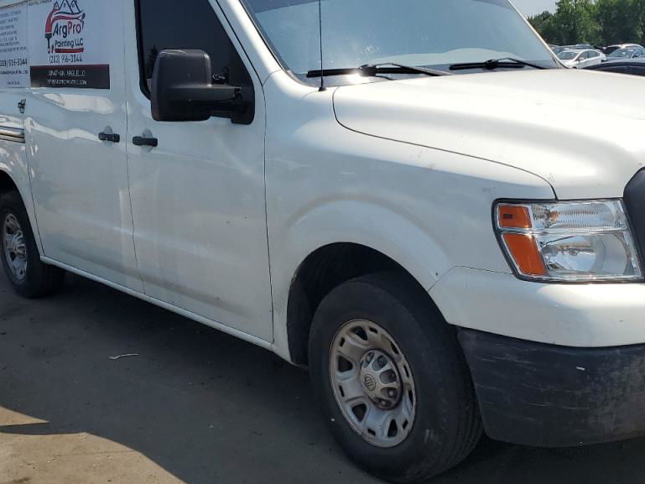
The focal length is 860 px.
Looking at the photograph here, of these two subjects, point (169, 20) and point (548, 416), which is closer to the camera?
point (548, 416)

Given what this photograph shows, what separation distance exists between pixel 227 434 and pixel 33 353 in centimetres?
188

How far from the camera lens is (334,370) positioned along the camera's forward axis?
357 cm

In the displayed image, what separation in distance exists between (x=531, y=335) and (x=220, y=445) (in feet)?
5.86

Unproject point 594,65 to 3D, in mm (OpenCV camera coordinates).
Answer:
(3870, -2508, 12153)

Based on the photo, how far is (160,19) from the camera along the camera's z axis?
14.5ft

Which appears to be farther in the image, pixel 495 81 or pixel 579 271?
pixel 495 81

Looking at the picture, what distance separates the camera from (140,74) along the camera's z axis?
4.57 meters

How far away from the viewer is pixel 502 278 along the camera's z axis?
2.78m

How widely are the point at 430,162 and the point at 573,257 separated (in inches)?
23.5

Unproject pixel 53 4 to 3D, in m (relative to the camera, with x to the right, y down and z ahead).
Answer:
(-1.69, -1.49, 5.45)

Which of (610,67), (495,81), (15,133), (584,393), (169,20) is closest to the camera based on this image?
(584,393)

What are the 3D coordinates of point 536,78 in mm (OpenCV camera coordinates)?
(943, -721, 3770)

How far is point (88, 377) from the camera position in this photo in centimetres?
491

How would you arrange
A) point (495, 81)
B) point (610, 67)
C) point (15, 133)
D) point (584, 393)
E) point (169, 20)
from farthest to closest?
1. point (610, 67)
2. point (15, 133)
3. point (169, 20)
4. point (495, 81)
5. point (584, 393)

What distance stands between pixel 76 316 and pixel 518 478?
143 inches

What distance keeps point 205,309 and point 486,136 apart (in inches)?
75.0

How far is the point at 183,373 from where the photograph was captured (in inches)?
192

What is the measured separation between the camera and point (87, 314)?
6.13 m

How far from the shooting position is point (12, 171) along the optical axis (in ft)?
20.3

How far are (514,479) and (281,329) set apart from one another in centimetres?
117

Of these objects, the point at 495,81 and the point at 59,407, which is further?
the point at 59,407

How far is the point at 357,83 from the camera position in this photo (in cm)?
363
